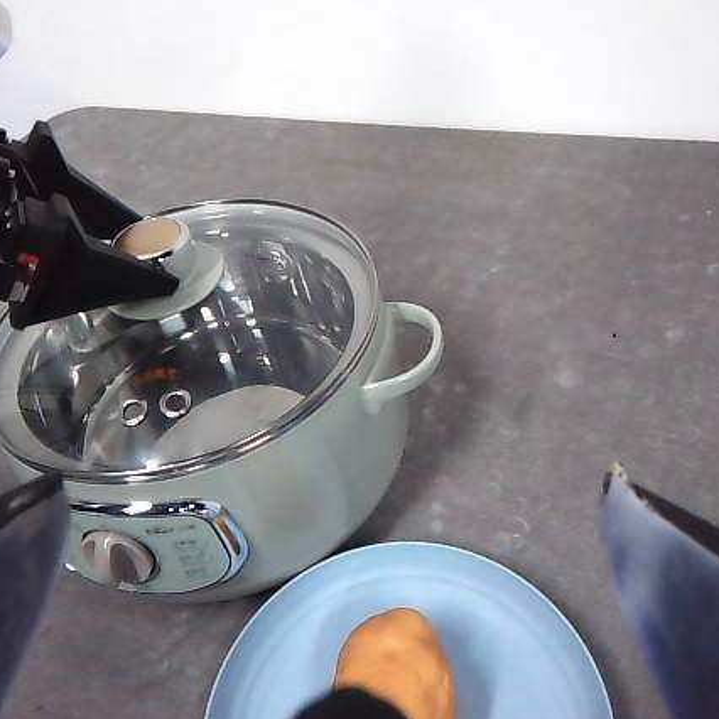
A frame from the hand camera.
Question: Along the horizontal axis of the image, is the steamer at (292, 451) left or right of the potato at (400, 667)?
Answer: Left.

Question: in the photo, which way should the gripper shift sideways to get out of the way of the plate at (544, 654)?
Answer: Left.

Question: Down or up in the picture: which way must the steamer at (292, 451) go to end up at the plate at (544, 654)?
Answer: Down.

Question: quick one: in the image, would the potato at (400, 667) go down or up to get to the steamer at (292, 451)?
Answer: Up.

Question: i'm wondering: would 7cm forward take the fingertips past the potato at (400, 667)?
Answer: Nope.

